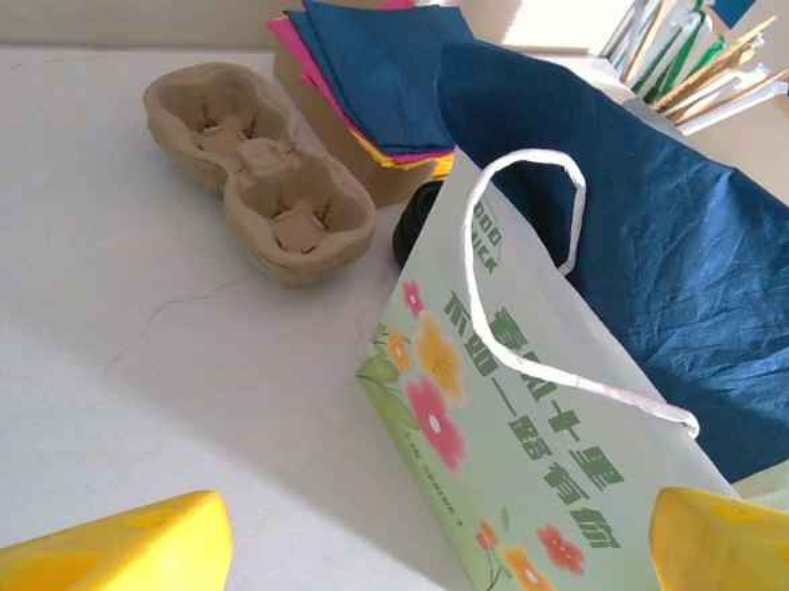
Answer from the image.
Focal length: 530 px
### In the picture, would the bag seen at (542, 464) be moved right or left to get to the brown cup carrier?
left

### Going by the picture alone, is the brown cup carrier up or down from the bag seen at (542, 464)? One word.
up

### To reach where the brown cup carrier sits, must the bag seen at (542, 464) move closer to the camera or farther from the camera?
farther

